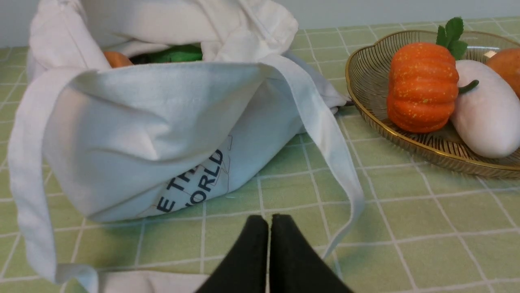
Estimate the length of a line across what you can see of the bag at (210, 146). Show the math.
True span ≈ 19.5 cm
Edge pixels: (8, 146), (347, 146)
Apparent span = 347 − 8 = 339 px
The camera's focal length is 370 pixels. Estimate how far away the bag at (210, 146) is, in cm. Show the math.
Depth = focal length × true span ÷ apparent span = 370 × 19.5 ÷ 339 = 21.3 cm
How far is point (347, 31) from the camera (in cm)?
53.9
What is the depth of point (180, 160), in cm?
25.2
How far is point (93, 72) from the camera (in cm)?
19.6
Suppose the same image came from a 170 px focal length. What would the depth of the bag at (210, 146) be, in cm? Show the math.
Depth = focal length × true span ÷ apparent span = 170 × 19.5 ÷ 339 = 9.8 cm
